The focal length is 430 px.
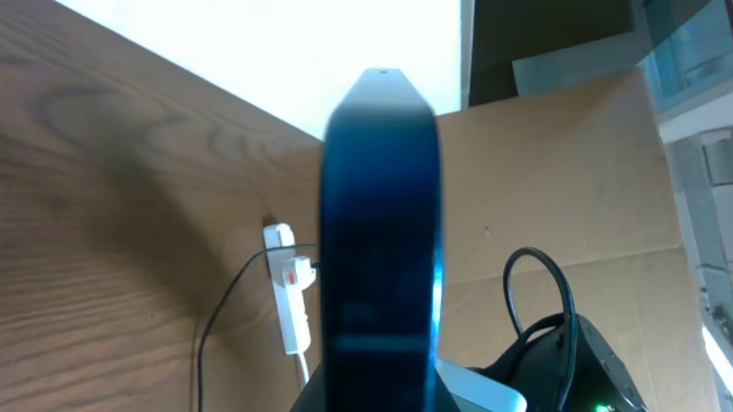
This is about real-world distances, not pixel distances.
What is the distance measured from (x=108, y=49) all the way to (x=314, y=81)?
316 millimetres

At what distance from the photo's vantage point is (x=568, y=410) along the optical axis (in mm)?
223

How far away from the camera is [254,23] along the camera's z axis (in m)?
0.483

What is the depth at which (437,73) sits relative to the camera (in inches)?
30.08

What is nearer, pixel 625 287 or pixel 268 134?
pixel 268 134

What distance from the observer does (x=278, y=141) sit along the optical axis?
82.1cm

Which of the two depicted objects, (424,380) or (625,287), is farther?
(625,287)

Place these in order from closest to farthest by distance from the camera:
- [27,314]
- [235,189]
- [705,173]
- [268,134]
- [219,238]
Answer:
[27,314], [219,238], [235,189], [268,134], [705,173]

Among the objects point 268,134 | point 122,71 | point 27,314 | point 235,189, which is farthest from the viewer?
point 268,134

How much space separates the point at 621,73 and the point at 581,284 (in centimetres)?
48.5

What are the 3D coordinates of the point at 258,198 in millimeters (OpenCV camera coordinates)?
(-172, -11, 691)

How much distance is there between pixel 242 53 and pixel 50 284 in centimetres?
34.9

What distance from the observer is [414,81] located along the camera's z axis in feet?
2.566

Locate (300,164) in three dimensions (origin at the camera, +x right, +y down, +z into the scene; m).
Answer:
(-0.140, -0.088, 0.922)

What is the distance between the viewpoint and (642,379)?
0.918 meters

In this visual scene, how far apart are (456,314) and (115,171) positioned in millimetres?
825

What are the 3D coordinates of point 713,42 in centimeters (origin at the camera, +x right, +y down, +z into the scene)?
(227.1, -106.7, 271.3)

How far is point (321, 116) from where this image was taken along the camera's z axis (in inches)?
35.81

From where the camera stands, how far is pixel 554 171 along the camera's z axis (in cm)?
97.2

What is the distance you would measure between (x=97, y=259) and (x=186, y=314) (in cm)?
12.7

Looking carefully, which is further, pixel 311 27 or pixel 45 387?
pixel 311 27

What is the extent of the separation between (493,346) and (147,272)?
821 millimetres

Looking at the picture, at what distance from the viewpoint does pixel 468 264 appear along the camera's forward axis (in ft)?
3.361
